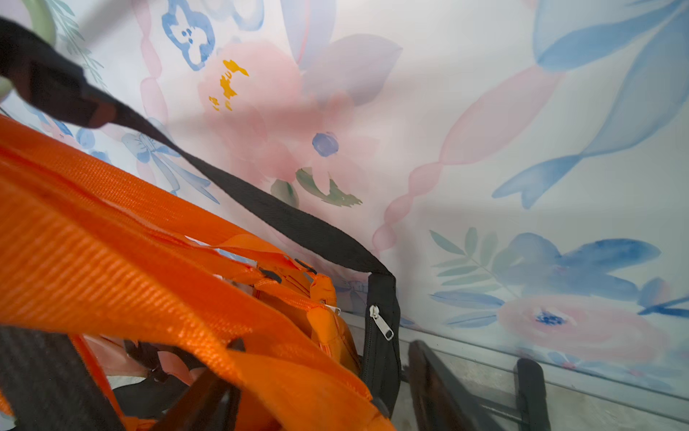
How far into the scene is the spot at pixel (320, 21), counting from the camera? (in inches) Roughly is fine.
It's 7 inches away.
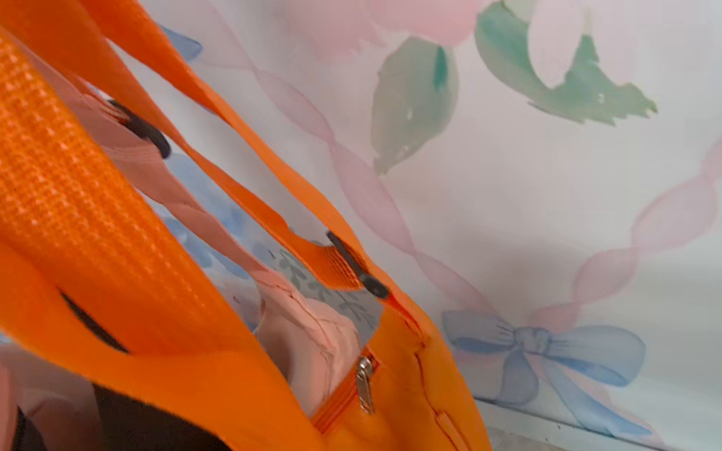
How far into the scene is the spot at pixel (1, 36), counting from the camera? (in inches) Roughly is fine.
It's 3 inches away.
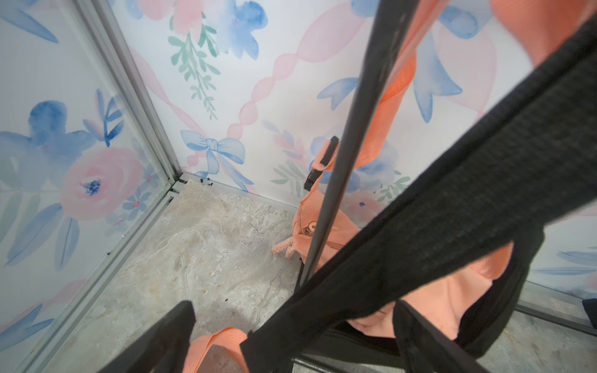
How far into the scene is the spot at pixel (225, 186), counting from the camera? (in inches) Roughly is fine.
It's 20 inches away.
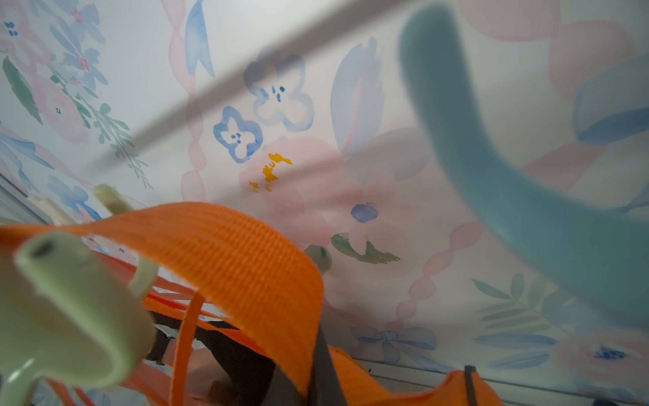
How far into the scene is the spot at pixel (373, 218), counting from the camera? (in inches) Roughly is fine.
It's 11 inches away.
